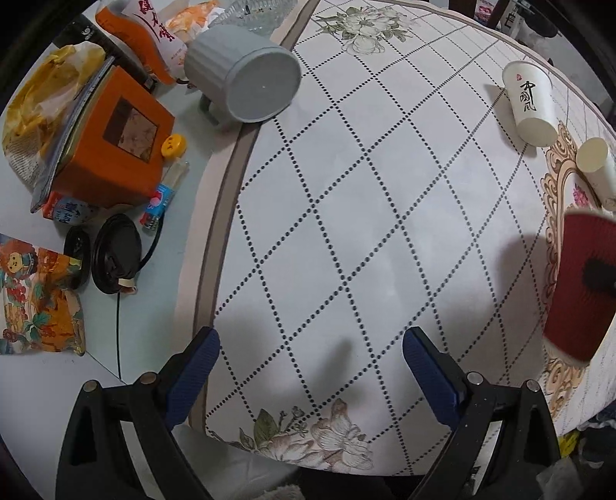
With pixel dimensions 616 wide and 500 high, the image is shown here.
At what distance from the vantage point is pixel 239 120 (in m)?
0.173

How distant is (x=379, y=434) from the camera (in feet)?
0.509

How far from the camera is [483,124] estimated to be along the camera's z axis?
165mm

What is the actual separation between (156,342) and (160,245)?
10.1 cm

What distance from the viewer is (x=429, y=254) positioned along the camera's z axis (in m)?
0.166

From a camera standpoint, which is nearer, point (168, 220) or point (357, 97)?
point (357, 97)

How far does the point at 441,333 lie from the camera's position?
158mm

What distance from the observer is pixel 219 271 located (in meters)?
0.188

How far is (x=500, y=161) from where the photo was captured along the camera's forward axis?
0.160 metres

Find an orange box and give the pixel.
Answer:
[116,139]

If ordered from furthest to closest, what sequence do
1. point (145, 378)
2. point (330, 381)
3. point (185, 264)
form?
point (185, 264) → point (330, 381) → point (145, 378)

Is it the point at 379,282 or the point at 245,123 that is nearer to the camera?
the point at 379,282

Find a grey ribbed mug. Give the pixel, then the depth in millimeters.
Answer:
(243,77), 134 millimeters

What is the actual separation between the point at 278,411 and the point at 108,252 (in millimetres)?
255

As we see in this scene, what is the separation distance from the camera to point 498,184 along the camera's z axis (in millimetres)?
160

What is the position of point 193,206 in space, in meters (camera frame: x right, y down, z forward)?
(-0.110, -0.051, 0.202)

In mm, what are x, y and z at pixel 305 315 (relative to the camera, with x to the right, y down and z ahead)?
(-3, 41, 175)

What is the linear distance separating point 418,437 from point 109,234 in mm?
389

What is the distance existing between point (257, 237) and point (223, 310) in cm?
6.7
